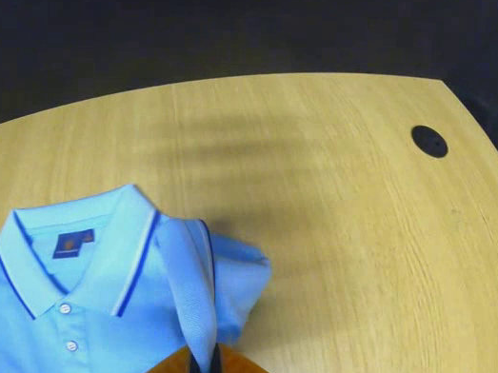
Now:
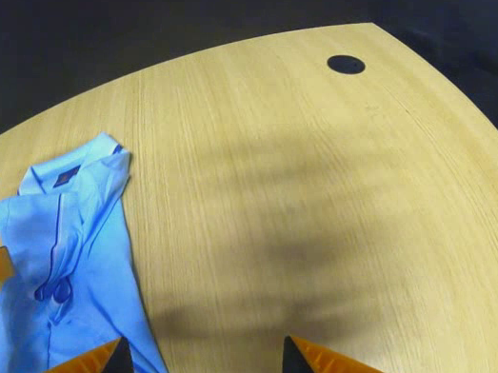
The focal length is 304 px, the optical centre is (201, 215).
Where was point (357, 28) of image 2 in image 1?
[429, 85]
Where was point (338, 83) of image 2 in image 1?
[424, 168]
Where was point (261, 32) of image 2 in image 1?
[333, 68]
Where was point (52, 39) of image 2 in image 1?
[71, 20]
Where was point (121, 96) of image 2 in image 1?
[150, 119]
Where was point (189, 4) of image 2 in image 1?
[275, 15]
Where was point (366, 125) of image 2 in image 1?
[451, 234]
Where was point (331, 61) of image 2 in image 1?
[415, 133]
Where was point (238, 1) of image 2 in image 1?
[331, 28]
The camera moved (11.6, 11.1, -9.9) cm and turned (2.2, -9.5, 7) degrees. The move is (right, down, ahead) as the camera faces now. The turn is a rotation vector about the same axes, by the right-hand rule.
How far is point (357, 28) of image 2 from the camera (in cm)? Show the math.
In image 1: (429, 85)
Lens distortion: too large to triangulate
Depth by eye ≈ 40.4 cm
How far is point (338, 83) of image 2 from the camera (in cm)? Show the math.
In image 1: (424, 168)
Lens distortion: too large to triangulate
Depth by eye ≈ 33.9 cm
